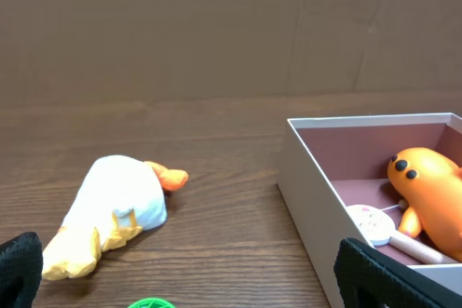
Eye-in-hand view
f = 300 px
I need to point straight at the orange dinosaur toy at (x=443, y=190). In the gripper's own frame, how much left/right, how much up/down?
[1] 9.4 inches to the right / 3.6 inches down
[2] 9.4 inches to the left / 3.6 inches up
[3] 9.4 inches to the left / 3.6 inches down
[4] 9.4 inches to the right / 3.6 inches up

1

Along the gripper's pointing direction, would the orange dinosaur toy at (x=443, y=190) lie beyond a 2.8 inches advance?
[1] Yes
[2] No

1

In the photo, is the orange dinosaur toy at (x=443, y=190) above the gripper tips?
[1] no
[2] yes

2

